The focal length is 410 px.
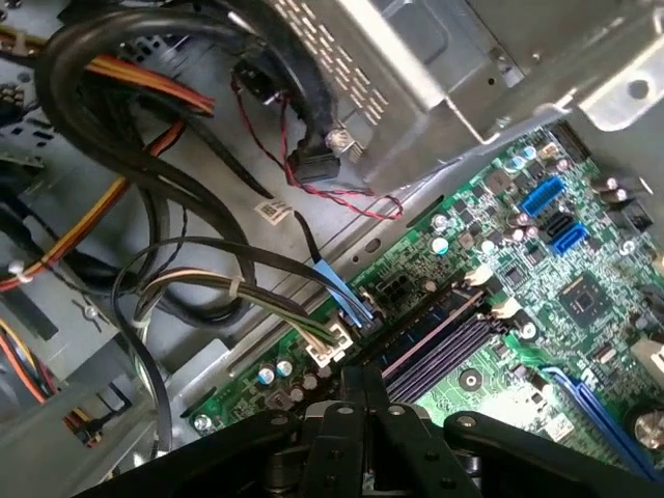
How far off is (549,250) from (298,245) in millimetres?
129

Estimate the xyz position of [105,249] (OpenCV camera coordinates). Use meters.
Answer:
(-0.121, -0.002, 0.216)

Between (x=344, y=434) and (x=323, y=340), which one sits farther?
(x=323, y=340)

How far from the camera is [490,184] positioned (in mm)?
202

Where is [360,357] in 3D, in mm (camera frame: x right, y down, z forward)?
(13, 50, 198)

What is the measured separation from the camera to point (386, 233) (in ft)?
0.70

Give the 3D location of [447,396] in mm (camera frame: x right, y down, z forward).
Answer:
(60, 74, 211)

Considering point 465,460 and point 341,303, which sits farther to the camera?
point 341,303

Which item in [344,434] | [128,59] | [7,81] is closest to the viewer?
[344,434]

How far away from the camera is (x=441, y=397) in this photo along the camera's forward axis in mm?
211

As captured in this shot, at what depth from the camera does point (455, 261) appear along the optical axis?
207 mm

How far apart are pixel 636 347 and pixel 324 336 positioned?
16.5 centimetres

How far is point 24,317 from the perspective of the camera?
0.16 meters

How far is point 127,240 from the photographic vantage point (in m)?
0.22

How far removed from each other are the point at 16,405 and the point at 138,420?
0.216ft

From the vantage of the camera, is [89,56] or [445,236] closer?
[89,56]

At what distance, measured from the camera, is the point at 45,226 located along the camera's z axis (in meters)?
0.16

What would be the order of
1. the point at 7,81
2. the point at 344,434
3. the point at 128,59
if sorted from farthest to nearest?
the point at 128,59, the point at 7,81, the point at 344,434

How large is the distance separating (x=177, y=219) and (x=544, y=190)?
0.610 feet

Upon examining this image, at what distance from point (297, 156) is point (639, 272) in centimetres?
18.5

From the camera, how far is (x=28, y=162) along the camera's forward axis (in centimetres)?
19.0

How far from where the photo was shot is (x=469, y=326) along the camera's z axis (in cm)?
20.3

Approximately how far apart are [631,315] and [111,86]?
265mm
